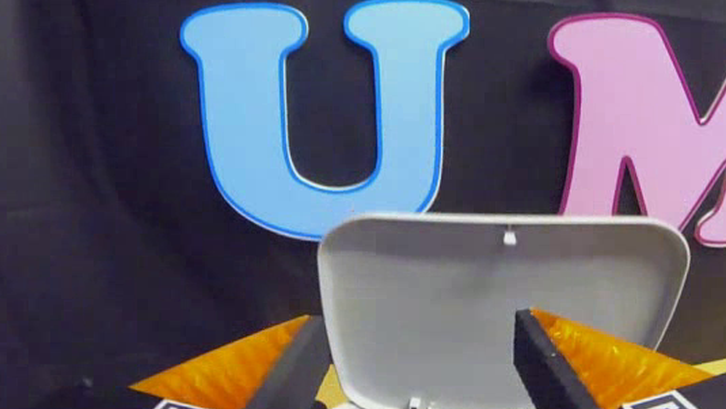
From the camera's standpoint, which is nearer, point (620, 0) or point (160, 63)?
point (620, 0)

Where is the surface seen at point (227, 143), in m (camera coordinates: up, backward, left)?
(0.078, -0.512, 0.168)

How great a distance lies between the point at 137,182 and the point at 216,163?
0.17 m

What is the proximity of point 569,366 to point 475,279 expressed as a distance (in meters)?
0.10

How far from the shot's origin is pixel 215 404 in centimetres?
9.7

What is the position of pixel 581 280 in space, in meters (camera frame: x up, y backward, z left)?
(-0.049, -0.196, -0.106)

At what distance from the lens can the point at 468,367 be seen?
0.795 ft

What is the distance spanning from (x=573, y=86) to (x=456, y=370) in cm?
33.1

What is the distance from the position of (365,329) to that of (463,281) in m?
0.07

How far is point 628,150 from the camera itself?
1.319ft

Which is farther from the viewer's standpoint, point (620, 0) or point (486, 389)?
point (620, 0)

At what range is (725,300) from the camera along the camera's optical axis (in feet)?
1.51

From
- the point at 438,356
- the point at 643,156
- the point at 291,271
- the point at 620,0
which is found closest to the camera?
the point at 438,356

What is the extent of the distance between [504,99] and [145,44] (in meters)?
0.46

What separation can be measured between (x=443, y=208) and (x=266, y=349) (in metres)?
0.38

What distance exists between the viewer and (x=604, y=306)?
0.20 metres

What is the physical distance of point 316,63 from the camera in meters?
0.44

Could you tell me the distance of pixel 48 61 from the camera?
0.53 meters

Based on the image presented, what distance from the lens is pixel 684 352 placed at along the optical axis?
1.707 feet

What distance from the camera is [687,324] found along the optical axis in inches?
19.37

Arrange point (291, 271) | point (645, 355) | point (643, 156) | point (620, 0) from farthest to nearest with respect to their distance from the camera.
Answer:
point (291, 271) → point (643, 156) → point (620, 0) → point (645, 355)

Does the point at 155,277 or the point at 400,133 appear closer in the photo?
the point at 400,133

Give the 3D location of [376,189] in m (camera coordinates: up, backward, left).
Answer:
(0.019, -0.490, -0.015)
